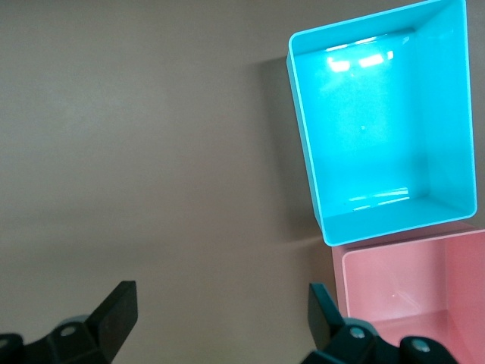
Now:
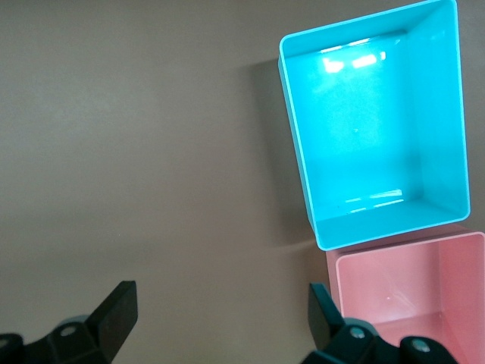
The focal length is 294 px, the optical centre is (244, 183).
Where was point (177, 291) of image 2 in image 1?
[184, 286]
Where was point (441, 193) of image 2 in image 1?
[447, 191]
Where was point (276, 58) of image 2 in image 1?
[284, 56]
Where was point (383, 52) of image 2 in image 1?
[390, 51]
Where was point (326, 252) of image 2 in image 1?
[332, 248]
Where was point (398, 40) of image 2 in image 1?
[406, 39]
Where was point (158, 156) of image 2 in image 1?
[167, 152]
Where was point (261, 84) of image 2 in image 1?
[270, 82]
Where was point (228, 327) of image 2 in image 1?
[234, 322]
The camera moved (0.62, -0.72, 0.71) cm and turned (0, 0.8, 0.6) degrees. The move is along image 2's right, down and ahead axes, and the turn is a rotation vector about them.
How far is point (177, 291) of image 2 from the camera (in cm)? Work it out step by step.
Same point in image 1: (184, 286)
Lens distortion: small
Without the rotation = (184, 286) rotated by (0, -0.8, -0.6) degrees = (181, 287)
Parallax in x = 181 − 177 = 4 px, too small to triangulate
Estimated depth ≈ 57.1 cm
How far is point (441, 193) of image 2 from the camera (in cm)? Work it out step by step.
Same point in image 1: (447, 191)
Lens distortion: small
Without the rotation = (447, 191) rotated by (0, -0.8, -0.6) degrees = (441, 189)
Parallax in y = 189 − 193 = -4 px, too small to triangulate
Estimated depth ≈ 49.1 cm
